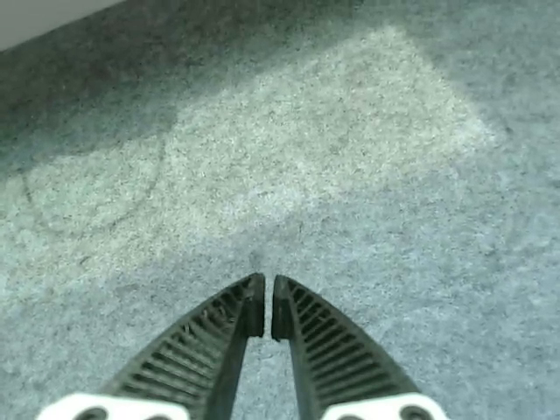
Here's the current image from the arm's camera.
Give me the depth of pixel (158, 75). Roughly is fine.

0.28 meters.

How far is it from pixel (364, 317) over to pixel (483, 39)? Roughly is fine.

0.18 meters.

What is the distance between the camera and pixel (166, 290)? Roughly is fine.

0.21 meters.

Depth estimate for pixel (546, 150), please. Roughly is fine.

0.21 meters.

